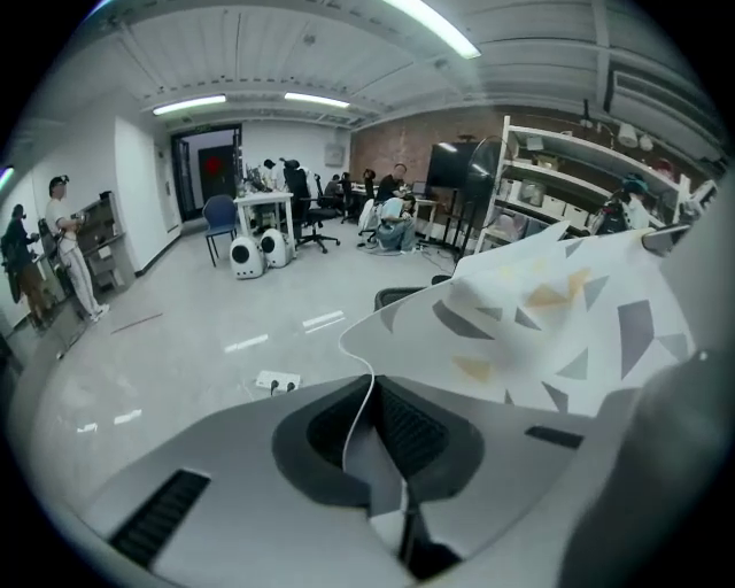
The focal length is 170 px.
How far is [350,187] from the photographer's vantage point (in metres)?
3.376

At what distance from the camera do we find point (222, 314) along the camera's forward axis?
108.4cm

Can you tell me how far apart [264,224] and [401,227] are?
2.569 meters

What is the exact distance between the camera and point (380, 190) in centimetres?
242.0

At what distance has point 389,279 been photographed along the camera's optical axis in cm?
174.4

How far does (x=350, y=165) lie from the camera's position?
4.492 metres

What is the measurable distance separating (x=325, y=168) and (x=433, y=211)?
3431 millimetres

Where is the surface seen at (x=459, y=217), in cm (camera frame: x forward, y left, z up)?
(228.3, -132.2, 111.5)

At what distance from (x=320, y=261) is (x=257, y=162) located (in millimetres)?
3805

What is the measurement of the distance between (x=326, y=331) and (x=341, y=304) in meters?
0.295

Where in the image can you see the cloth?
(551, 311)

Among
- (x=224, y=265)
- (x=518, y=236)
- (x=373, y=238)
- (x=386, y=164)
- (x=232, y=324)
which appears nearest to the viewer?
(x=232, y=324)

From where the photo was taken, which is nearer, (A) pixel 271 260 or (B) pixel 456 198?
(A) pixel 271 260

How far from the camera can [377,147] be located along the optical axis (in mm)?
3502

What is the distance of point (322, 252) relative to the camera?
2194 millimetres

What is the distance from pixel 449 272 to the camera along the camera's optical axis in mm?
2028

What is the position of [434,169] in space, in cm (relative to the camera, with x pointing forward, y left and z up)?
(228.8, -100.4, 193.7)

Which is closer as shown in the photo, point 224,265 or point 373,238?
point 224,265
